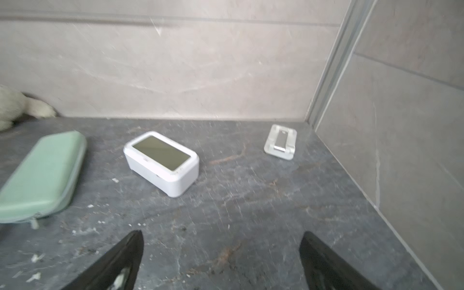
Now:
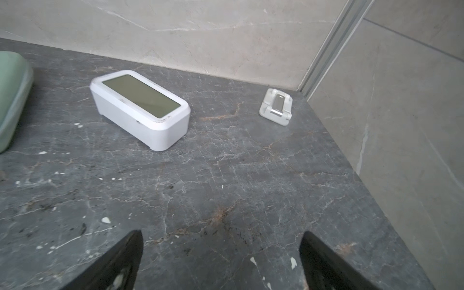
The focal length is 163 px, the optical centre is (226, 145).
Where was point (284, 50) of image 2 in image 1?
[284, 89]
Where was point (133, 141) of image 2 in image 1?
[154, 190]
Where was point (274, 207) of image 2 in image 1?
[279, 245]
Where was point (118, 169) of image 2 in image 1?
[143, 215]
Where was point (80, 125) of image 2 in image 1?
[116, 180]
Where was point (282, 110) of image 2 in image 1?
[285, 146]
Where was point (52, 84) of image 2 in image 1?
[98, 149]
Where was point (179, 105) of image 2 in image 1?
[189, 156]
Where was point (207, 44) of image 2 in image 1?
[215, 95]
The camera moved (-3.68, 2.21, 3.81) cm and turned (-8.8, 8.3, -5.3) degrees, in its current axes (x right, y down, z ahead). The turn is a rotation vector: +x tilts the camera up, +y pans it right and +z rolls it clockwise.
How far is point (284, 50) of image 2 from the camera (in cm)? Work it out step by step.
Match in image 1: (284, 89)
Lens distortion: small, but non-square pixels can throw off triangulation
Depth ≈ 43.8 cm
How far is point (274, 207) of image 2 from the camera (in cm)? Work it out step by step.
Match in image 1: (279, 245)
Lens distortion: small, but non-square pixels can throw off triangulation
Depth ≈ 22.0 cm
